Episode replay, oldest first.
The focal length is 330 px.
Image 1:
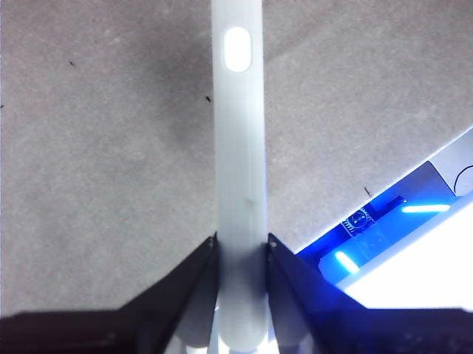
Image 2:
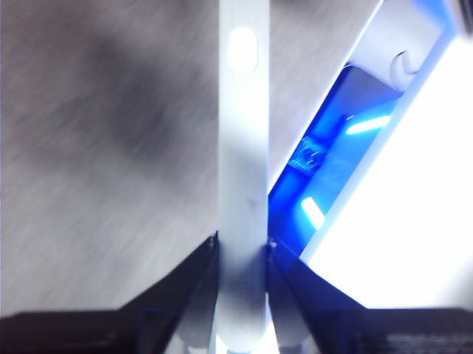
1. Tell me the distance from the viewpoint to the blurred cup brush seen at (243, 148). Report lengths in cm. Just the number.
11.3
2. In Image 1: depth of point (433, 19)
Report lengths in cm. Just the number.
28.6
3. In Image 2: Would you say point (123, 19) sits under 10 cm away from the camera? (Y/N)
N
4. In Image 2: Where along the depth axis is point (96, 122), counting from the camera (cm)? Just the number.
21.0
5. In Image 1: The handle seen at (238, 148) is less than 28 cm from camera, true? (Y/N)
Y
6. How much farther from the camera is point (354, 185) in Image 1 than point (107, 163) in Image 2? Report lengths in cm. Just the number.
7.2
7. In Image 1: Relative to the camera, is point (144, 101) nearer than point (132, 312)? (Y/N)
N
